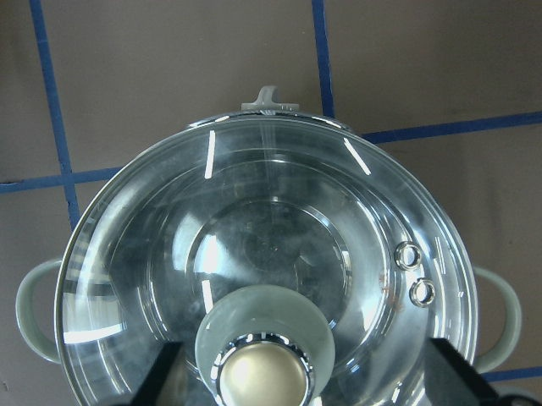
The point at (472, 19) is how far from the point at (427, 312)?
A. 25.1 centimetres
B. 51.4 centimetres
A
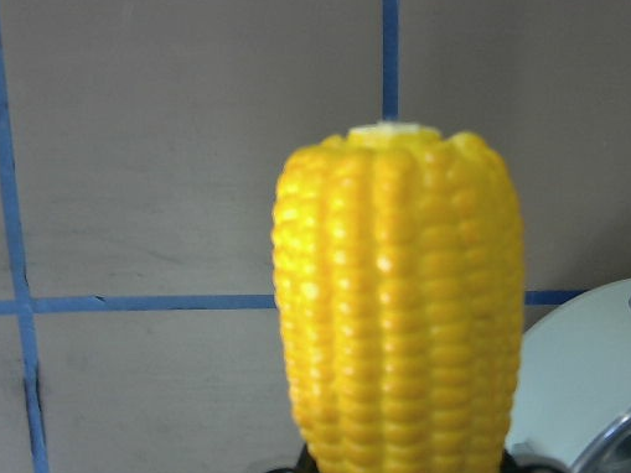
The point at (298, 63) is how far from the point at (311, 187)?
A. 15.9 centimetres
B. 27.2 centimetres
B
